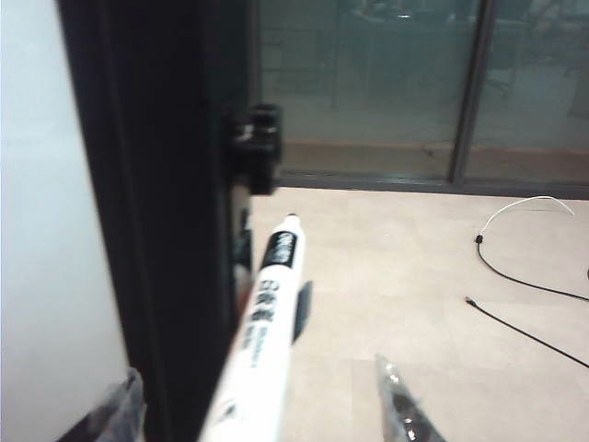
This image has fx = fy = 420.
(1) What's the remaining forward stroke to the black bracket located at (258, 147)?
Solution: 0.03 m.
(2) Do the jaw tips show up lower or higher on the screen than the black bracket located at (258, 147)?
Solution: Lower.
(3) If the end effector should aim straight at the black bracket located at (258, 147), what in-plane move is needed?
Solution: 0.00 m to the left, 0.04 m up.
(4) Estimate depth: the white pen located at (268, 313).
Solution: 0.12 m.
